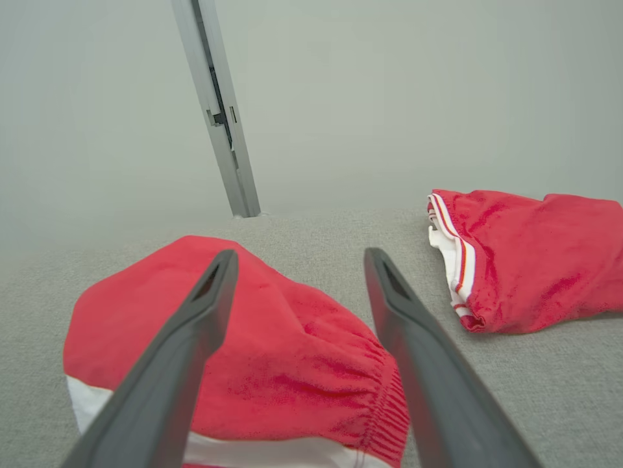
**Depth estimate for the surface at <37, 163>, please. A rough figure will do. Reply in plain English.**
Looks like 0.77 m.

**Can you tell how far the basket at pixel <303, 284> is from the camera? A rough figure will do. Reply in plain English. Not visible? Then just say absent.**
absent

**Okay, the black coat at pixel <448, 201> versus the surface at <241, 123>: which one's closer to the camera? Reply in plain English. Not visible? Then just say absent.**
absent

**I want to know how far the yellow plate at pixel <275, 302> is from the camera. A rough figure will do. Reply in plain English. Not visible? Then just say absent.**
absent

**Find any garment. Give the pixel, then the depth in meters. Not visible? Then just say absent.**
<276, 350>, 0.15 m

**The surface at <86, 225> from the surface at <294, 205>, distance? A rough figure will do. Reply in plain English.**
Around 0.60 m.

